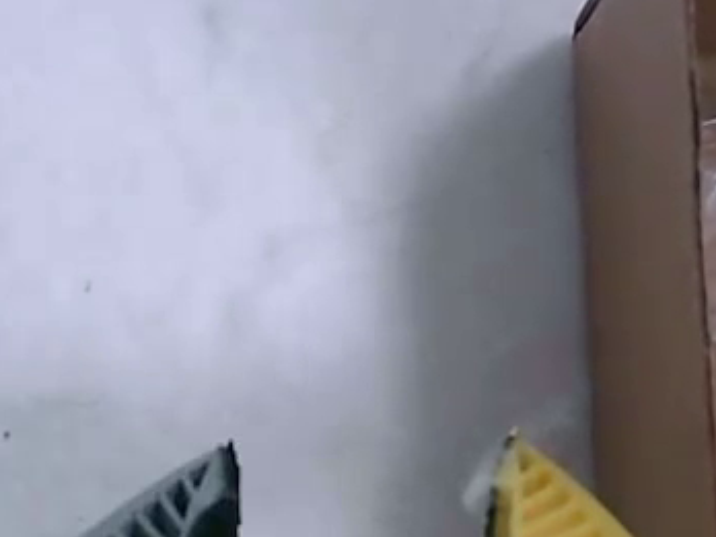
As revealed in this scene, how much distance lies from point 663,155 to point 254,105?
0.237ft

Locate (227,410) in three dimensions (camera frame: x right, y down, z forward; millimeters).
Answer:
(-23, 25, 164)

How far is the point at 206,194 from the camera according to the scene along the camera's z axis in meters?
0.167

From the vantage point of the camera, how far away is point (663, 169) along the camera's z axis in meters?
0.133

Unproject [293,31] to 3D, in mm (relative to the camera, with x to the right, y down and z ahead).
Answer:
(-12, -43, 172)

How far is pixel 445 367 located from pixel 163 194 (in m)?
0.059

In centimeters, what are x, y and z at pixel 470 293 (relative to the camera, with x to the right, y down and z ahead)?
(2.0, 0.5, 17.1)

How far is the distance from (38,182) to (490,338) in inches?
3.38

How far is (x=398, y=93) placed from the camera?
173 millimetres

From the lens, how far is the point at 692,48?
0.409ft

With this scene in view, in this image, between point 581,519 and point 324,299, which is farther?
point 324,299

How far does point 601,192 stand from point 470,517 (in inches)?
2.39

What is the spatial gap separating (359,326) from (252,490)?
35 millimetres

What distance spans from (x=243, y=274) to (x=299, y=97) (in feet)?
0.111

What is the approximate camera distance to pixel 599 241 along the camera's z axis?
6.37 inches

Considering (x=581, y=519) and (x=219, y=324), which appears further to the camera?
(x=219, y=324)

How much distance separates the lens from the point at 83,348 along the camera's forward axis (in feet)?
0.532

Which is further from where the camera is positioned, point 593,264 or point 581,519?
point 593,264

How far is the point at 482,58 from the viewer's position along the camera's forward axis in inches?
6.90

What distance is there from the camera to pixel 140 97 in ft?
0.551

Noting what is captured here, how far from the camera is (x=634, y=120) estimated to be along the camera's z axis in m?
0.143
